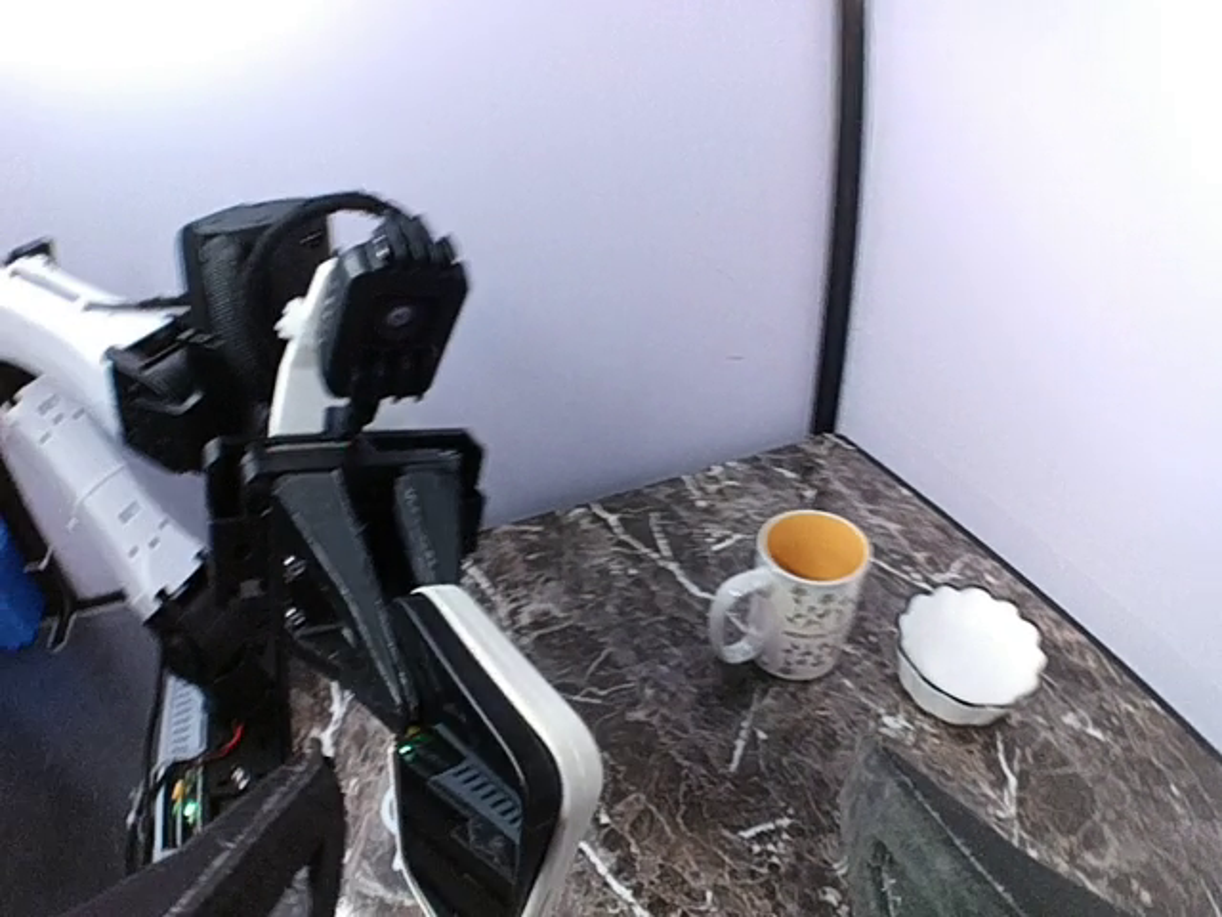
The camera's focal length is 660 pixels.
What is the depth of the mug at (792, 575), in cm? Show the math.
Actual span ≈ 13.5 cm
Opposite edges: (765, 668), (811, 511)
Span in pixels = √((811 − 765)² + (668 − 511)²) = 164 px
Depth = focal length × actual span / span in pixels = 660 × 13.5 / 164 = 54.3 cm
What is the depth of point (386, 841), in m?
0.40
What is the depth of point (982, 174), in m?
0.55
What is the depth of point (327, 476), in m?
0.19
